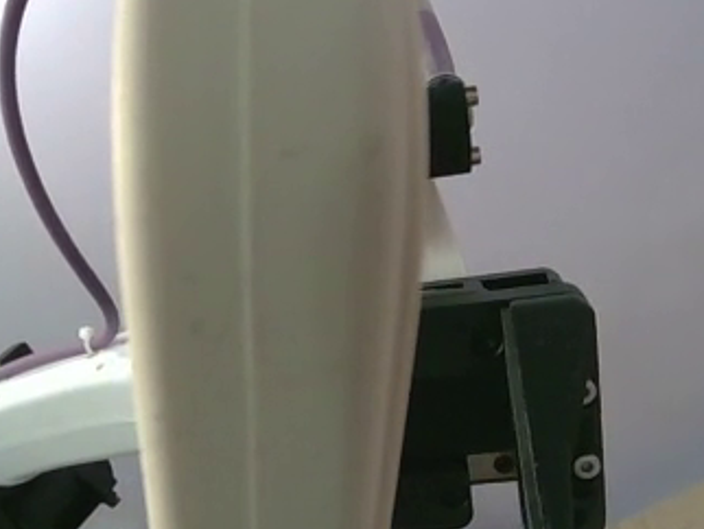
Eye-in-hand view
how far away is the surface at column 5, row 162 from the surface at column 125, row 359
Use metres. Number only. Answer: 0.44
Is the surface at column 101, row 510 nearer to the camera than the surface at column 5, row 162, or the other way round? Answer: surface at column 101, row 510
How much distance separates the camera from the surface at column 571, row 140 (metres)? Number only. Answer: 0.71
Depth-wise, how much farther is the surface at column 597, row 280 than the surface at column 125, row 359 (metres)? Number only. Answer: 0.35
